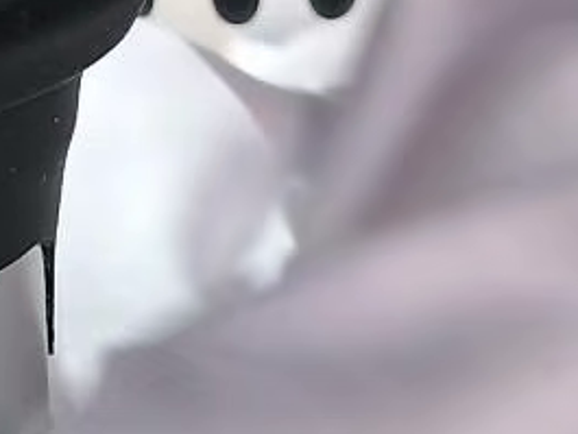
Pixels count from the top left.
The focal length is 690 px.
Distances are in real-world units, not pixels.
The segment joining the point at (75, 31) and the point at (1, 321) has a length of 3.0 centimeters.
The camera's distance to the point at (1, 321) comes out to 6.6 centimeters.
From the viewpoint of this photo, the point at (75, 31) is 5.6 centimeters away.
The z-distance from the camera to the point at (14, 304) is 6.7 centimeters.
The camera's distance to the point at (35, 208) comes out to 6.4 centimeters.
